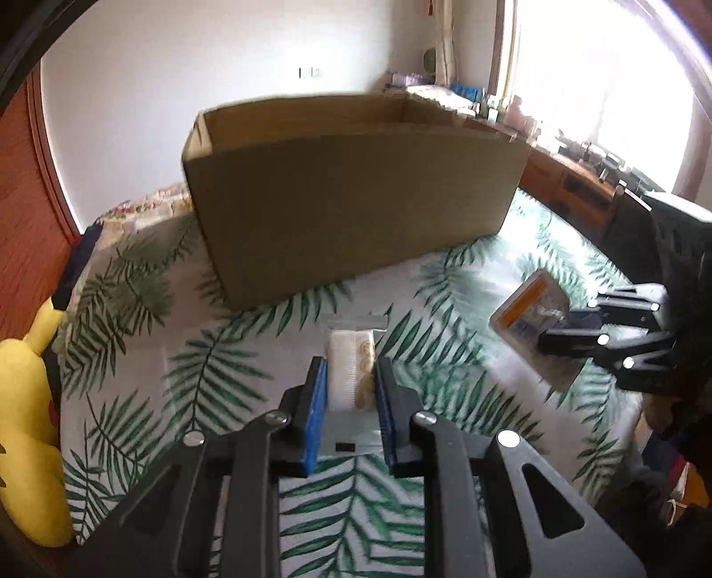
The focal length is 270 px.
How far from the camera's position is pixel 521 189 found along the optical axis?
45.66 inches

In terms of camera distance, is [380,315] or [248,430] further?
[380,315]

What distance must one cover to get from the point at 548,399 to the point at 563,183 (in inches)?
50.89

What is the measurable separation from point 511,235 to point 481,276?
11.6cm

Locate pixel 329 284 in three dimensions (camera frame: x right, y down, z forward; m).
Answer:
(-0.020, -0.009, 0.223)

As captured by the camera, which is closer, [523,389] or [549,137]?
[523,389]

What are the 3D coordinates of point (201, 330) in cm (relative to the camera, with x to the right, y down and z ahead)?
(-11.5, 2.7, 18.3)

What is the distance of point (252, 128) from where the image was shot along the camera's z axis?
290 mm

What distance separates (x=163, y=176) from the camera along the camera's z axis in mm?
1456

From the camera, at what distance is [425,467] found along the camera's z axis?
2.62 inches

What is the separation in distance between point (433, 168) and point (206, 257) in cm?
22.1

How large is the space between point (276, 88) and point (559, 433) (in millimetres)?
2133

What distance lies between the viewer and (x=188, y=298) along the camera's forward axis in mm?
204

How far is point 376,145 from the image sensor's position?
0.15 meters

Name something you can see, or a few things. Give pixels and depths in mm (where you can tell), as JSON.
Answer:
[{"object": "white snack packet", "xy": [352, 374], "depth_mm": 114}, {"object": "sideboard", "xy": [574, 187], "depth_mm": 876}, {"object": "yellow plush toy", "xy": [31, 423]}, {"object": "open cardboard box", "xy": [347, 187], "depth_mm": 161}]

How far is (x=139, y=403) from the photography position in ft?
0.44

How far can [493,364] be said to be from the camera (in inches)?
6.98

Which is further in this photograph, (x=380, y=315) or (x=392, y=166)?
(x=380, y=315)
